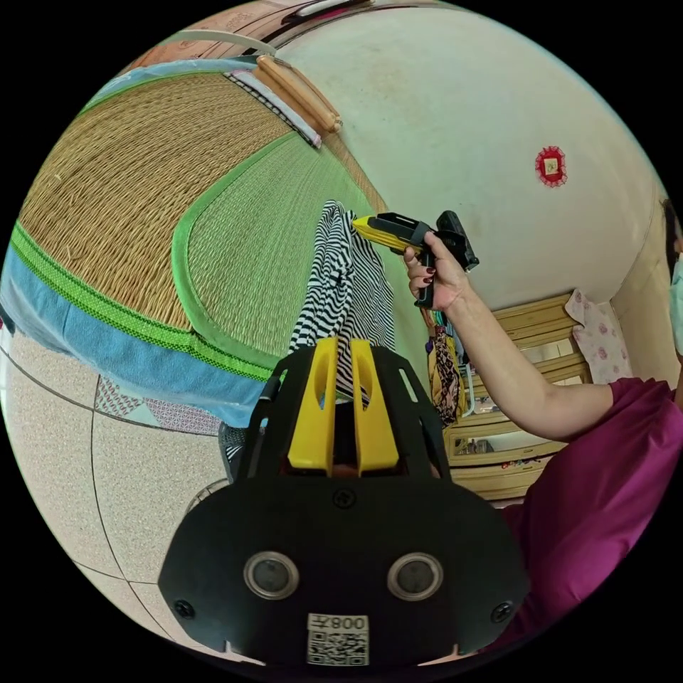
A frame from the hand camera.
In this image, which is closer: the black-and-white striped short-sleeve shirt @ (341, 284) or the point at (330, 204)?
the black-and-white striped short-sleeve shirt @ (341, 284)
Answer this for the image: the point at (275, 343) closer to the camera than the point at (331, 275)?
yes
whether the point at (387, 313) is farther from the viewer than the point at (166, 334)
yes
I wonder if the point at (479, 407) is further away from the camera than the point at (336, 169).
yes
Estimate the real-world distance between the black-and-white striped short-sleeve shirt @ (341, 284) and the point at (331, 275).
around 2.8 cm
